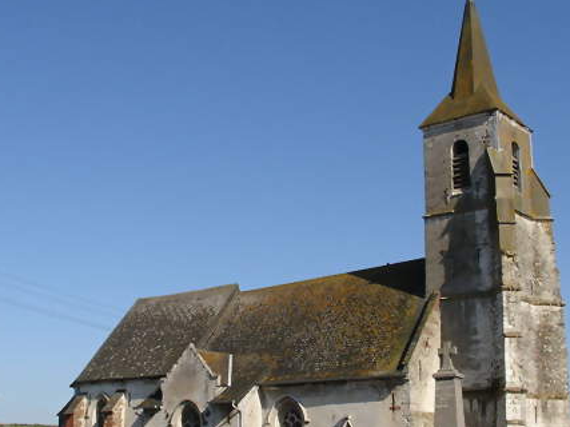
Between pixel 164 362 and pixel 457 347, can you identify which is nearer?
pixel 457 347

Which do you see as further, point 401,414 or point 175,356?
point 175,356

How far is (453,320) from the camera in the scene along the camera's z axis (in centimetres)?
2980

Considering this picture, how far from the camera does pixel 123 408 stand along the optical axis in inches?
1457

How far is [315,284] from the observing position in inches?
1401

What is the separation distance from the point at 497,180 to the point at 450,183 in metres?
2.29

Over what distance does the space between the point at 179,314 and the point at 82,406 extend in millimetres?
6362

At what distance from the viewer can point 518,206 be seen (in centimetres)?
3126

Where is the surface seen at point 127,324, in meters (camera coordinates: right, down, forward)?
(-7.96, 5.64, 41.78)

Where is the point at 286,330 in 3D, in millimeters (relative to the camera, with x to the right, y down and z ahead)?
(54, 4738, 33612)

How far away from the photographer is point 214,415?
103ft

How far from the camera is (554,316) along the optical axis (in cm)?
3085

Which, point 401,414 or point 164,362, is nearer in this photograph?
point 401,414

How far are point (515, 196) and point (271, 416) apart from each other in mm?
12343

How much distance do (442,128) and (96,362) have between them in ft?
65.9

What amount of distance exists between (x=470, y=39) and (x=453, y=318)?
40.4 ft

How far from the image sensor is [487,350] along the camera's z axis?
28.5 metres

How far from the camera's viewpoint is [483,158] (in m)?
31.4

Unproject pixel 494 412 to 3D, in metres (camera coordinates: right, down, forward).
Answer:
(6.99, 6.66, 27.74)

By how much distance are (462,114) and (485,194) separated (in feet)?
11.8

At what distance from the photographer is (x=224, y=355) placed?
3394 cm
